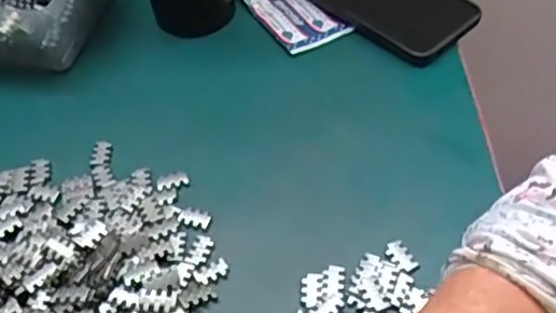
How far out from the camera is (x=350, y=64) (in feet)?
1.625

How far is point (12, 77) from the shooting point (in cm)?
52.4

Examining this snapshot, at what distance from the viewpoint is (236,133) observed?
462 millimetres

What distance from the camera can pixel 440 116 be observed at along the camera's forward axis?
17.97 inches

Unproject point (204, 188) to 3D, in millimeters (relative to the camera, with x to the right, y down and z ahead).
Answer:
(-46, 20, 431)

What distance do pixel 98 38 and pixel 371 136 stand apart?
24.3 centimetres

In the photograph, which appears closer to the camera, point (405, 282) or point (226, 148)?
point (405, 282)

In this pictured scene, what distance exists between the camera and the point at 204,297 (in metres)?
0.377

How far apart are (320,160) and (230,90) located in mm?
92

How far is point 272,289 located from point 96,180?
0.465ft

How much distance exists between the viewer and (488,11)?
68.0cm

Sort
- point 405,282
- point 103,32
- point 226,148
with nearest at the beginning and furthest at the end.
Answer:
point 405,282
point 226,148
point 103,32

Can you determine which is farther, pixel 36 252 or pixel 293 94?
pixel 293 94

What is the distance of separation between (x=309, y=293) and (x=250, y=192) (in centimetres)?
8.2

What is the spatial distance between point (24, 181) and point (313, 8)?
251 millimetres

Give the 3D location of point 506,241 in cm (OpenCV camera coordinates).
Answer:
(9.5, 3.5, 27.5)

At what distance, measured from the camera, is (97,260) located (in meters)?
0.387

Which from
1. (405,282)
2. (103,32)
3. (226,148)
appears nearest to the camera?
(405,282)

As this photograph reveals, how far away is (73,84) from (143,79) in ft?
0.179

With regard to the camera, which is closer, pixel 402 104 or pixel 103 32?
pixel 402 104

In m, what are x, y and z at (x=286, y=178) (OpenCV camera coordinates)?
(0.005, 0.014, 0.432)

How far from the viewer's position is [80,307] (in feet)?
1.220

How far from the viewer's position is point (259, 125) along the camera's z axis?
1.525 ft
